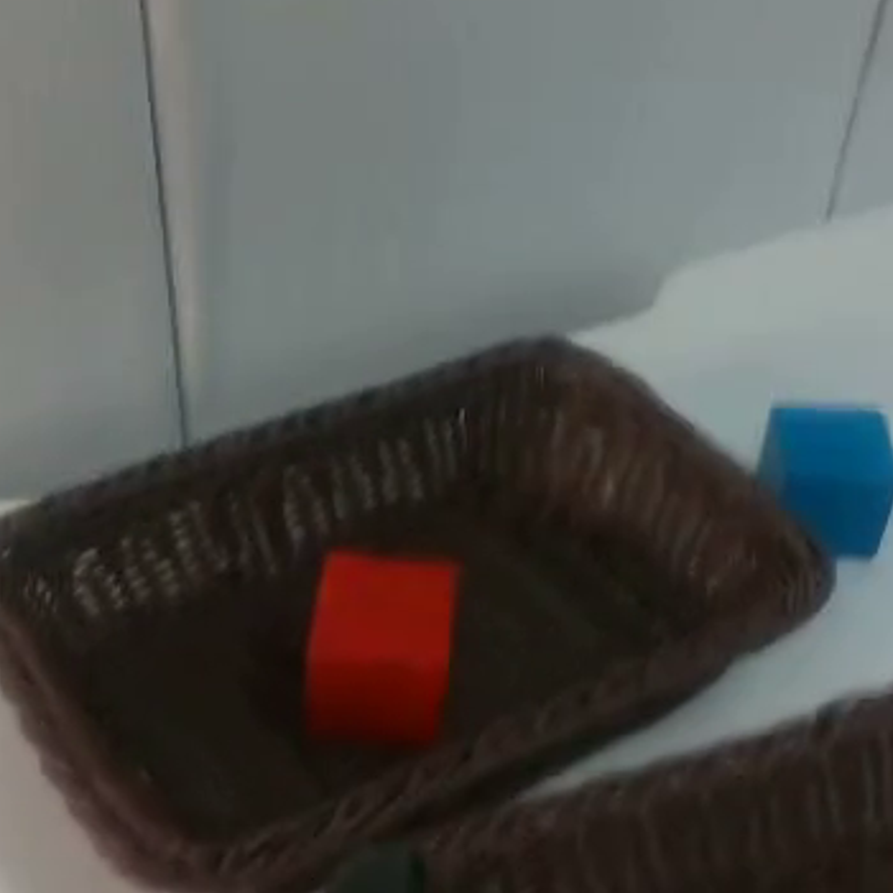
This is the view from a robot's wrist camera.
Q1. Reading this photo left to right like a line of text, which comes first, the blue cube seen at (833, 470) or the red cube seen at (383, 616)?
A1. the red cube

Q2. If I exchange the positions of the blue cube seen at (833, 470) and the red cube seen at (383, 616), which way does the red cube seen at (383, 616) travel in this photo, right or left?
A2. right

